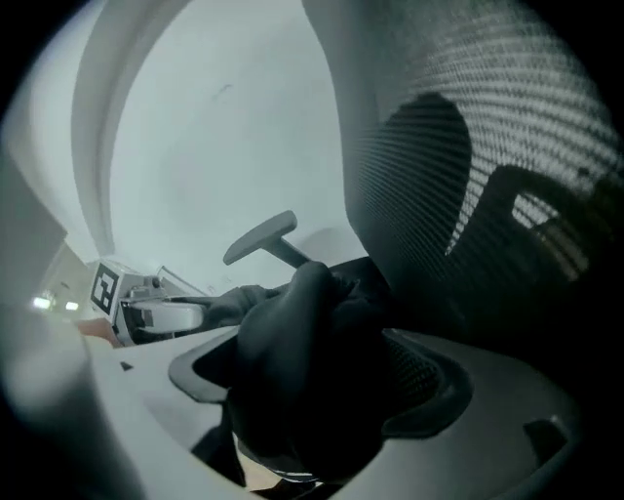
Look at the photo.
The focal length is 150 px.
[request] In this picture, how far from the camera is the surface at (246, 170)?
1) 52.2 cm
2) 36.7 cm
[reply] 2
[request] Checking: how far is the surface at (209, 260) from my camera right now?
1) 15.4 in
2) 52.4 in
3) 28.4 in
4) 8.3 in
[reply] 3
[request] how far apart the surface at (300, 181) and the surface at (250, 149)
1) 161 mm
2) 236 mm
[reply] 1
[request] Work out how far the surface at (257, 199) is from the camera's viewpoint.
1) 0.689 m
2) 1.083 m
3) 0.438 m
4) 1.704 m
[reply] 3
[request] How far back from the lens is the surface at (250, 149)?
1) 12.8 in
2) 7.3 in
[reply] 1
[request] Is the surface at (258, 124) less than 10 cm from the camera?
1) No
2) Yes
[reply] 1
